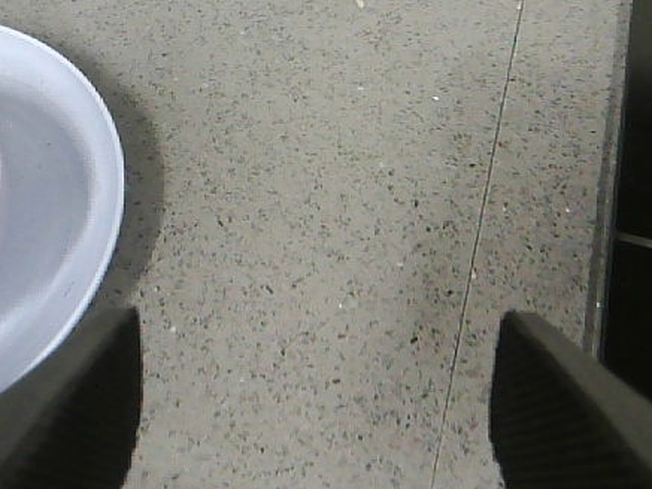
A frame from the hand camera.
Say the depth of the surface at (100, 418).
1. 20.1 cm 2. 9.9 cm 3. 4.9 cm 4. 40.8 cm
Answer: 2
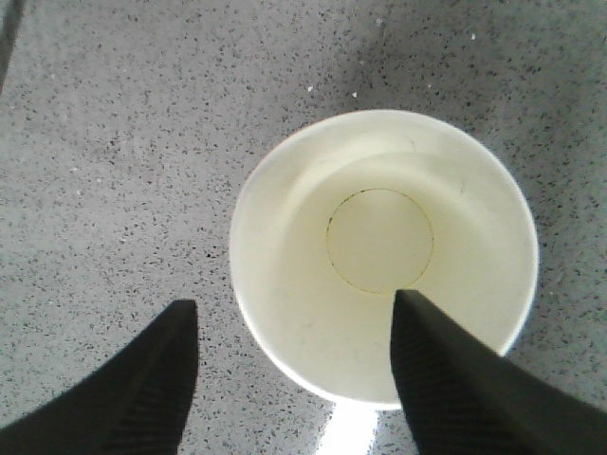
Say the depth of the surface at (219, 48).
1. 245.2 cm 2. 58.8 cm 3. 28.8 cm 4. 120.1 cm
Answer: 3
